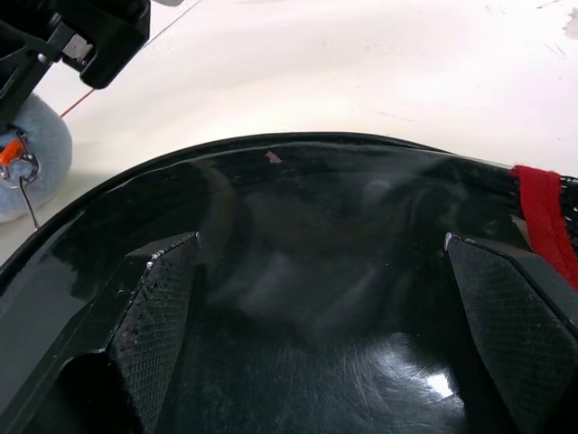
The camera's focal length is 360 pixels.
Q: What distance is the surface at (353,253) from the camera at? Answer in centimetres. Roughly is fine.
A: Around 11 centimetres.
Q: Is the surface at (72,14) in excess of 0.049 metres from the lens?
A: Yes.
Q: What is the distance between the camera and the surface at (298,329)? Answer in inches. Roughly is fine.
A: Around 4 inches.
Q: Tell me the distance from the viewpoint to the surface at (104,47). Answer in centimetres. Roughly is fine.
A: Around 11 centimetres.
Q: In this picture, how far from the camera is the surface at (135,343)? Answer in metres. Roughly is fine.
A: Around 0.06 metres.
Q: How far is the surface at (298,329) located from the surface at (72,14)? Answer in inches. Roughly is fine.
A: Around 4 inches.
